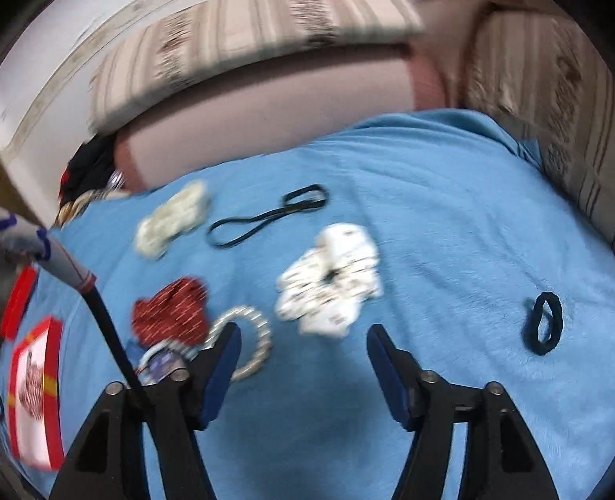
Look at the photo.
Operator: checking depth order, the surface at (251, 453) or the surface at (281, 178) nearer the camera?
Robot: The surface at (251, 453)
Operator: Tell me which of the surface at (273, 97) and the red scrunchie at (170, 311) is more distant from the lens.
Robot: The surface at (273, 97)
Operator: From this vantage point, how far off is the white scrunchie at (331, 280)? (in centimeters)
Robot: 18.3 centimeters
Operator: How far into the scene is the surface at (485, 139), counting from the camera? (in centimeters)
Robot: 30.7 centimeters
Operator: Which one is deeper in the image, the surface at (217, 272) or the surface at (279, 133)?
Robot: The surface at (279, 133)
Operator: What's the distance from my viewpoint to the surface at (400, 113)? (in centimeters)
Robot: 40.6 centimeters
